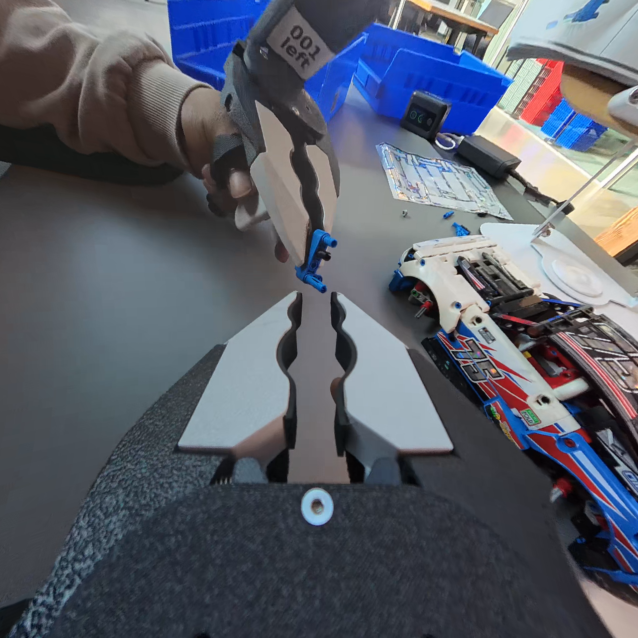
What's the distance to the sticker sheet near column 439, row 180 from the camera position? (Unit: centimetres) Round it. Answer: 44 cm
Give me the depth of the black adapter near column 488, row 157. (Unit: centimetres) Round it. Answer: 49 cm
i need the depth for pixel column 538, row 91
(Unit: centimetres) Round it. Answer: 379 cm
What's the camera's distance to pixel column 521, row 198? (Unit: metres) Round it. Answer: 0.47 m
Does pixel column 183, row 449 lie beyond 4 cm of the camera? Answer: yes
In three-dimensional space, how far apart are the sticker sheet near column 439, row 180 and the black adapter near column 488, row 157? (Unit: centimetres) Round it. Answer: 14 cm
